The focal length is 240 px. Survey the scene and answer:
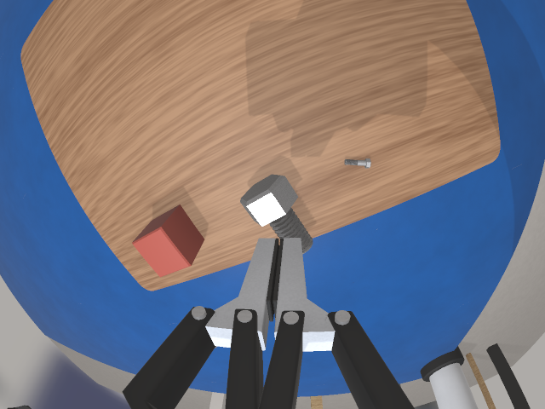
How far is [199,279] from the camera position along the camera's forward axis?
224mm

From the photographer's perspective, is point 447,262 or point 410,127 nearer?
point 410,127

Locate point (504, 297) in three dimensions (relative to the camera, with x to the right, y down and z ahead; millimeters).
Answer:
(1985, 827, 1268)

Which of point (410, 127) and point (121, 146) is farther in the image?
point (121, 146)

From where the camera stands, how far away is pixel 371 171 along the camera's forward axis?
0.532ft

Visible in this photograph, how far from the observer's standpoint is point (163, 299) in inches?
9.70

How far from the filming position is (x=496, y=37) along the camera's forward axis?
3.86 inches

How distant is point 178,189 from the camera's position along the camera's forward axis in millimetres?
180

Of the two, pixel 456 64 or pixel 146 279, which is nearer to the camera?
pixel 456 64

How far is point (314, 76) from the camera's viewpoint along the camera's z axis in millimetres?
137

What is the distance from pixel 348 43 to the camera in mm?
125

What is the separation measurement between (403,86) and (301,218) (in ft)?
0.403

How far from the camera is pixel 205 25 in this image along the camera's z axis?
125 mm

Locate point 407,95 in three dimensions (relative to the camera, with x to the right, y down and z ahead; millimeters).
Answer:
(91, -75, 135)

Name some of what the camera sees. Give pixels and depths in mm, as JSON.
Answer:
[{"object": "bolt", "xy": [274, 205], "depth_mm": 145}, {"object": "block", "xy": [169, 242], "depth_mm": 158}]

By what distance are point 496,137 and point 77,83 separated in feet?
1.194

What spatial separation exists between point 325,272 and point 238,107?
6.09 inches

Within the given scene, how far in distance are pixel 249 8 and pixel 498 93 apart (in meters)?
0.204
